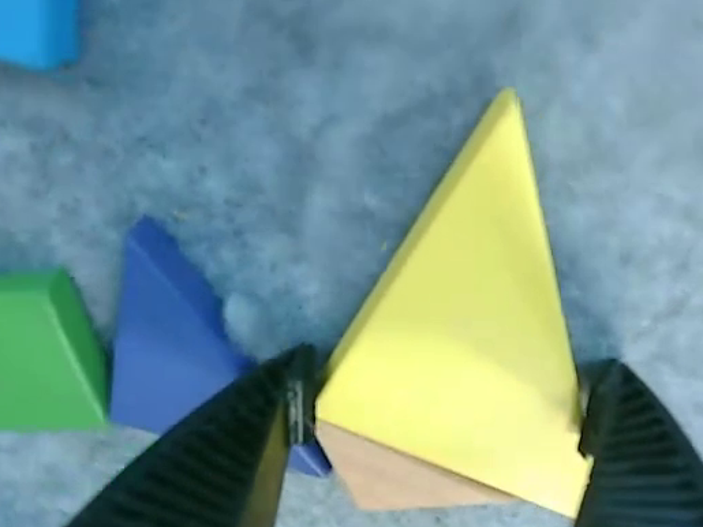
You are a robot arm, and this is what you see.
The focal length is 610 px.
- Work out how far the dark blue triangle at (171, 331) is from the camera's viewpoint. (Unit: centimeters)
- Maybe 11.3 cm.
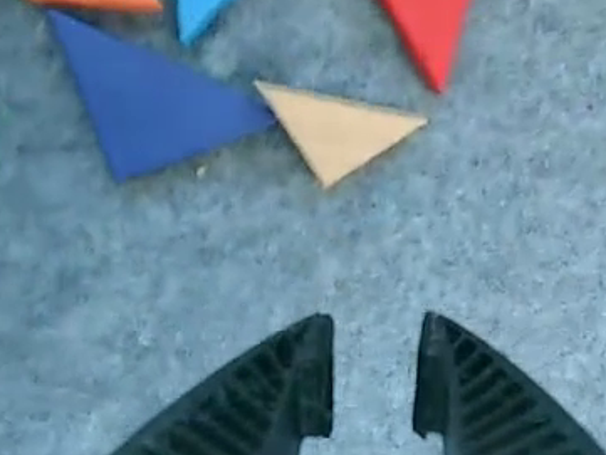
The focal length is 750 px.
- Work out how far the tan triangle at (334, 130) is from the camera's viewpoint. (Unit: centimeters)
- Maybe 20.0 cm.
